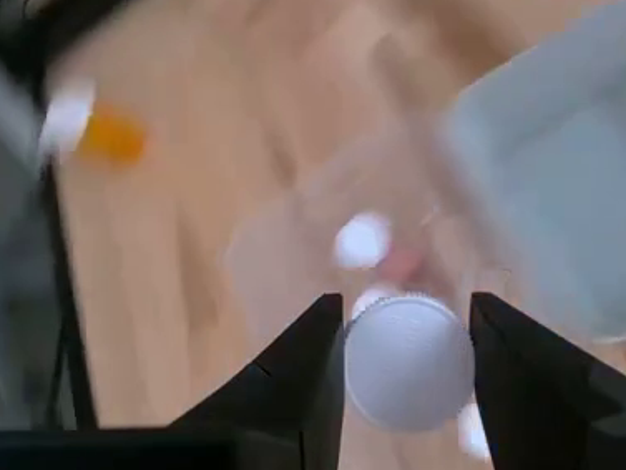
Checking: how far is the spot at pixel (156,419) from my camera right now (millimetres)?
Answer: 400 mm
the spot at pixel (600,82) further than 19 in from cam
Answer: no
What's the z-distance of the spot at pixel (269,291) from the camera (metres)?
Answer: 0.380 m
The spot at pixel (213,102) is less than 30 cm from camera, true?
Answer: no
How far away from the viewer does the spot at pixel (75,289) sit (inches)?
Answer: 18.8 in
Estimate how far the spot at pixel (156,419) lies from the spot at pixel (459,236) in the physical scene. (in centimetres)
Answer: 25.2 cm
